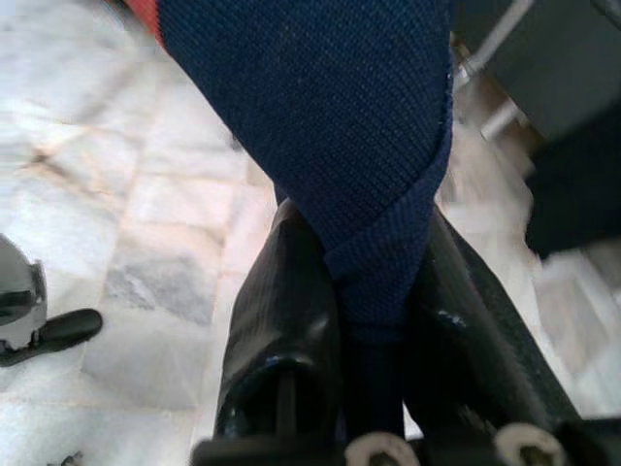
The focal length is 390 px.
Operator: Point (98, 358) — depth, in centimeters?
Robot: It's about 75.5 cm away.
Operator: what depth is point (65, 432) at
In centimeters, please.
Robot: Close to 68.7 cm.
Operator: Which is closest to the camera between point (352, 303) and point (146, 225)?
Robot: Point (352, 303) is closer to the camera.
Operator: Point (158, 443) and point (196, 295): which of them is farther from the lens?
Robot: Point (196, 295) is the farther one.
Operator: Along the viewing direction, how far away is point (86, 449), in centimeters?
Robot: Close to 68.4 cm.
Operator: If I drew a straight line from point (196, 295) to point (352, 303), how long would it be, in centimeters?
Robot: Approximately 85.6 cm.
